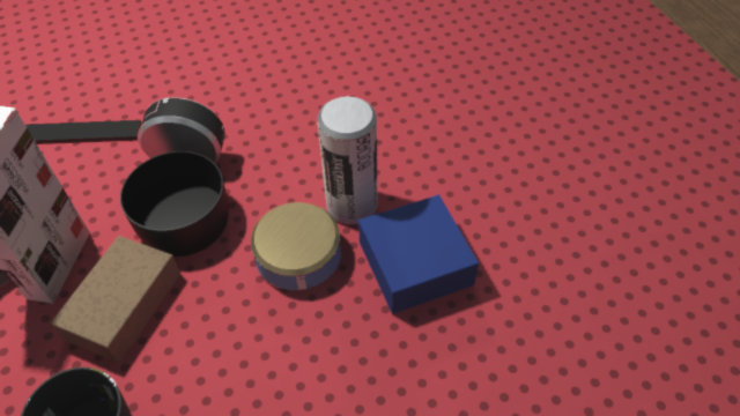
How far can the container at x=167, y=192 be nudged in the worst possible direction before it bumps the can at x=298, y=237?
approximately 4 centimetres

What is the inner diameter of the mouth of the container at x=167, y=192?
approximately 10 centimetres

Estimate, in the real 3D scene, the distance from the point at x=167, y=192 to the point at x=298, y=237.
approximately 17 centimetres

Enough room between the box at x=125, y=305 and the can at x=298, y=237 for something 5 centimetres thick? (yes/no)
yes

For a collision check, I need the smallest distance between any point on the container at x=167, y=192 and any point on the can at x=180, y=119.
approximately 1 centimetre

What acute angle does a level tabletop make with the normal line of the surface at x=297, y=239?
approximately 90°

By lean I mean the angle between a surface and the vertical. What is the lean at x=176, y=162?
approximately 1°

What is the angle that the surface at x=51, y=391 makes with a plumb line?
approximately 4°

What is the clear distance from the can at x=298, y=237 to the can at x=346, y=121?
approximately 1 centimetre

